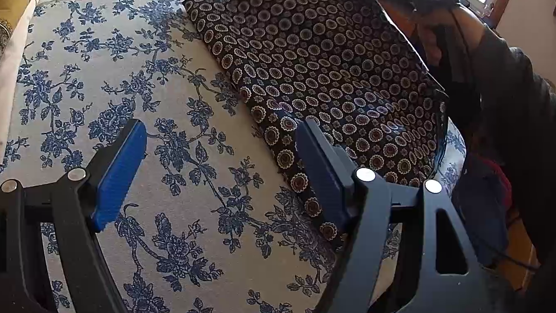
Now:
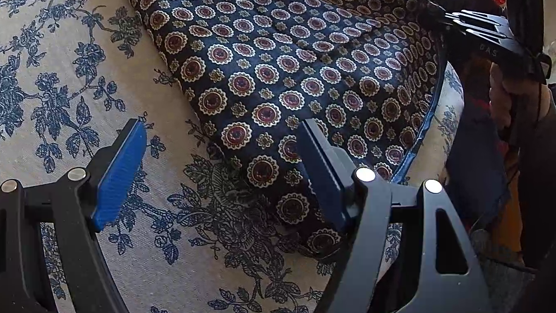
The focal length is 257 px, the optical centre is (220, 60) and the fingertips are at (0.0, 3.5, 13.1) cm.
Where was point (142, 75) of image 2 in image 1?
[244, 130]
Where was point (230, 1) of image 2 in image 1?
[289, 83]
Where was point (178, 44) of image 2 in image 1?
[259, 116]
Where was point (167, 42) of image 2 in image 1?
[253, 113]
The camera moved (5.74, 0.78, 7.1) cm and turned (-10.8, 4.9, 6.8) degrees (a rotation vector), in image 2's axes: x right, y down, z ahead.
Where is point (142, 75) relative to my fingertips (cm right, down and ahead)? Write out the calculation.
Same point in image 1: (244, 130)
Lens distortion: small
With the camera's turn undone = (244, 130) rotated by (10.8, -4.9, -6.8) degrees = (227, 78)
Parallax in x = 227 - 142 = 85 px
Pixels from centre = 227 - 220 = 7 px
Depth = (focal length · move right - pixels from centre · move ahead) / parallax = (257 · 5.74 - 7 · 7.1) / 85 = (1475.18 - 49.7) / 85 = 1425.48 / 85 = 16.8 cm
Right of the camera ≈ -5.3 cm
Down from the camera ≈ 1.0 cm
Offset = (right, down, depth) - fingertips = (-5.3, 1.0, 16.8) - (0.0, 3.5, 13.1) = (-5.3, -2.5, 3.7) cm
Is that point where the fingertips would close? no
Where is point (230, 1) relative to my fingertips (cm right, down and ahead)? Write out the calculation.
Same point in image 1: (289, 83)
Lens distortion: too large to triangulate
Estimated depth ≈ 20.2 cm
Right of the camera = (x - centre x) · depth / focal length = (230 - 220) · 20.2 / 257 = 0.8 cm
Down from the camera = (y - centre y) · depth / focal length = (1 - 60) · 20.2 / 257 = -4.6 cm
Offset = (right, down, depth) - fingertips = (0.8, -4.6, 20.2) - (0.0, 3.5, 13.1) = (0.8, -8.1, 7.1) cm
Is that point where the fingertips would close? no
